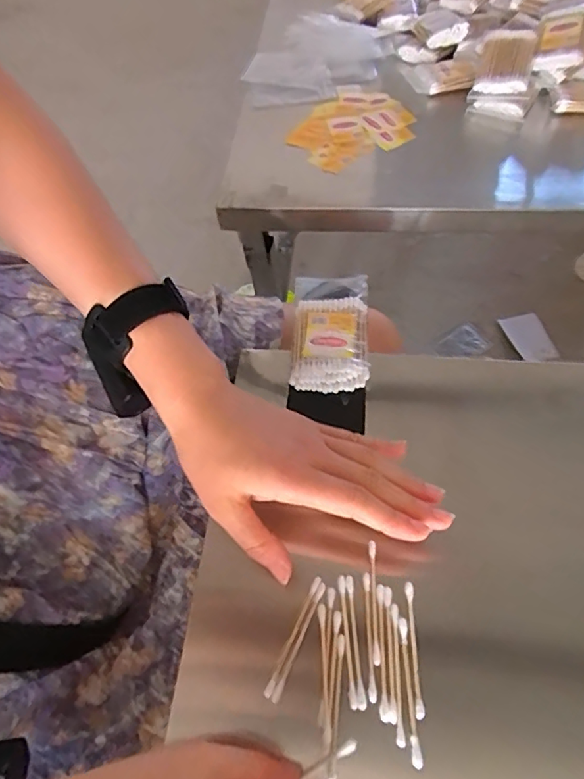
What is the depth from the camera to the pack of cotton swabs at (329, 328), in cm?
41.7
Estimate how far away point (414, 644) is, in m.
0.298
